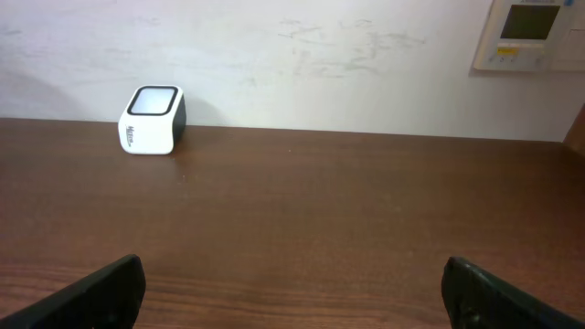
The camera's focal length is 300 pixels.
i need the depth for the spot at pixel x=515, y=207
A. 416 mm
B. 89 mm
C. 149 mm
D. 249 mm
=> A.
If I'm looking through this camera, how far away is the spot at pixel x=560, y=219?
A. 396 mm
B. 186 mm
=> A.
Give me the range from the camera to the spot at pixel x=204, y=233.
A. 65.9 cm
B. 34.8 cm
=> B.
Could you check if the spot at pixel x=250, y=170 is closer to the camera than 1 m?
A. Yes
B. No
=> A.
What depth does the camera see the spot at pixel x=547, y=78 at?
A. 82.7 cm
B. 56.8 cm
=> B.
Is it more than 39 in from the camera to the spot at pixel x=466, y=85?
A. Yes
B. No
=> B.
